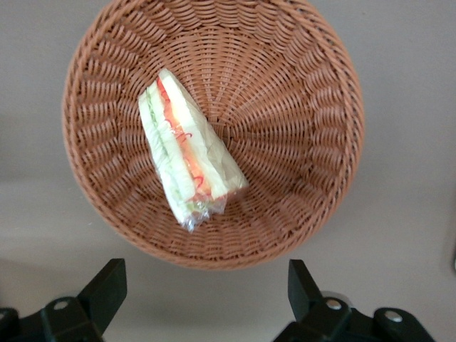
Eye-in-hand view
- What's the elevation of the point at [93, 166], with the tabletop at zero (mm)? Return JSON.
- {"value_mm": 42}
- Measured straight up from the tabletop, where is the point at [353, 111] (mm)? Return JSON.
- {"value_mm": 53}
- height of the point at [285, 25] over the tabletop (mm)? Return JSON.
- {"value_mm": 39}
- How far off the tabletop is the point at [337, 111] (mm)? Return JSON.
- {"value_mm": 43}
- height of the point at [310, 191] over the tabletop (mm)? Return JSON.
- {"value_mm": 33}
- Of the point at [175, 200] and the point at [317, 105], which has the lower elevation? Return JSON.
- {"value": "point at [317, 105]"}
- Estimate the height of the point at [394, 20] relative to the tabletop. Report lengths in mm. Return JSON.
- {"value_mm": 0}
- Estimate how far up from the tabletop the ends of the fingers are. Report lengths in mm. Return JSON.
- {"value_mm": 176}
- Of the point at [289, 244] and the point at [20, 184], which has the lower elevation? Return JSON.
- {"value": "point at [20, 184]"}
